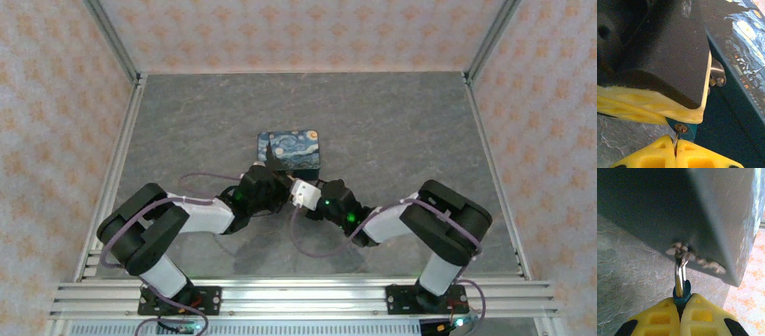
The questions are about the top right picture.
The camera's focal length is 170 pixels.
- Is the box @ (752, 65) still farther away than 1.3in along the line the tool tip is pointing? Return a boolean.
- True
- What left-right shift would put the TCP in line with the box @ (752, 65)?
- To line the gripper up with the box @ (752, 65), it needs to move 5.4cm to the right.
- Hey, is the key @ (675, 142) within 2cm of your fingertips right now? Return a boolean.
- True
